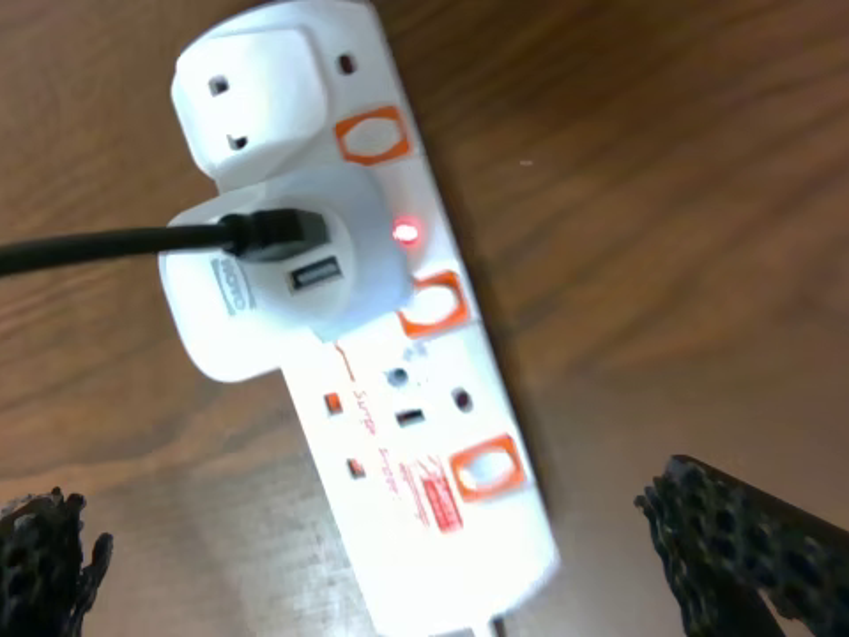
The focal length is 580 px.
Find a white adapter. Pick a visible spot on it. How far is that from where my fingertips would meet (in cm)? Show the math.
Where the fingertips would meet: at (343, 526), depth ≈ 9.5 cm
White adapter: at (289, 98), depth ≈ 17.2 cm
Ahead = object depth - fingertip depth = 17.2 - 9.5 = 7.7 cm
Right of the fingertips ≈ -1.6 cm
Down from the fingertips ≈ -10.0 cm
Distance = √(ahead² + right² + down²) = √(7.7² + (-1.6)² + (-10.0)²) = 12.7 cm
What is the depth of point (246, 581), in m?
0.227
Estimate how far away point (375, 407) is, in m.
0.182
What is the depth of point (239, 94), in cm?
17.6
